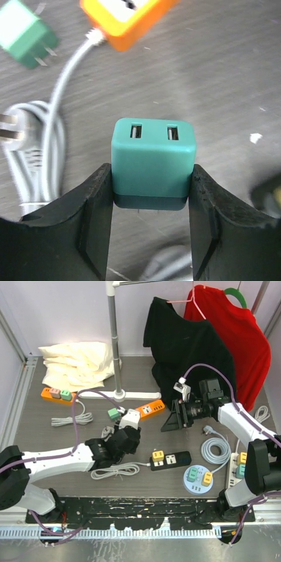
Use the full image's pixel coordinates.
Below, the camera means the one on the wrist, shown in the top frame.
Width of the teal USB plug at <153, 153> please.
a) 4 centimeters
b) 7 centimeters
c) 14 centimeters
a
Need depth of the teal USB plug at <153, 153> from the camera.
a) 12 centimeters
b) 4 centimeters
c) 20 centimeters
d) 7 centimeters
a
